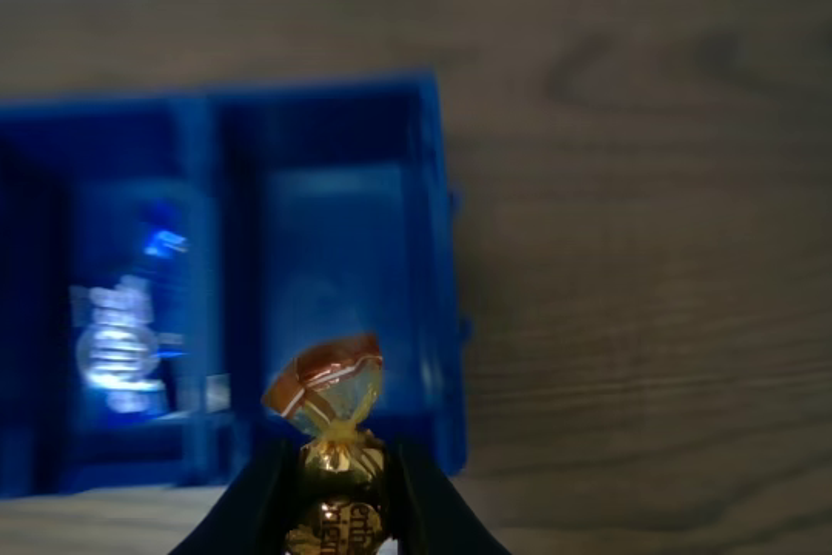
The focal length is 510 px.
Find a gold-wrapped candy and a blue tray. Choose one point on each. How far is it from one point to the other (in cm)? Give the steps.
Gold-wrapped candy: pixel (321, 395), depth: about 8.4 cm
Blue tray: pixel (247, 199), depth: about 25.2 cm
Offset across the image: about 7.6 cm
Depth offset = 25.2 - 8.4 = 16.8 cm
Total distance = sqrt(offset across the image^2 + depth offset^2) = sqrt(7.6^2 + 16.8^2) = 18.4 cm
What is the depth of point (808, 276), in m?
0.275
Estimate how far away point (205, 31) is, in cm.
29.8
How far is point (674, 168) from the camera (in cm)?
28.4
